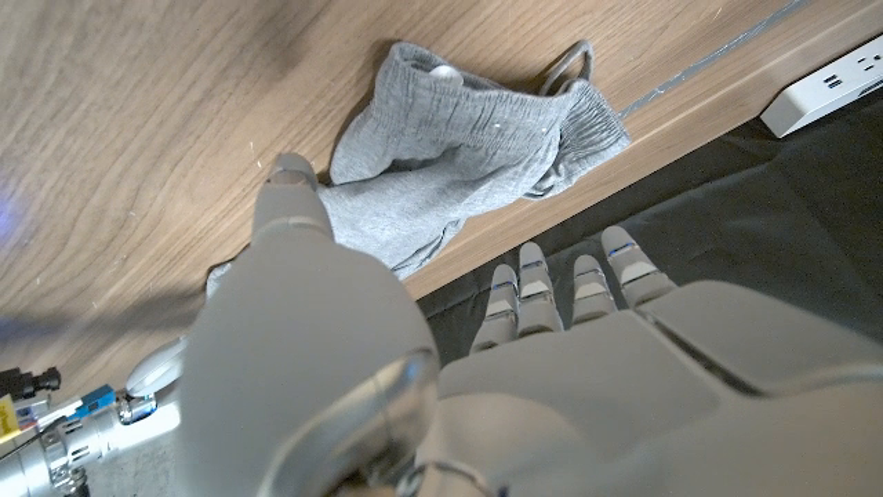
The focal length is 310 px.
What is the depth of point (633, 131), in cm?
38.2
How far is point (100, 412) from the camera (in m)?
0.248
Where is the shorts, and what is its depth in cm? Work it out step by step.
Location: (462, 145)
Edge pixels: (408, 43), (498, 207)
Apparent size = √((498 - 408)² + (207 - 43)²) = 187 px
Actual size ≈ 13.2 cm
Distance = focal length · actual size / apparent size = 310 · 13.2 / 187 = 21.9 cm
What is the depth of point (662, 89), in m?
0.322
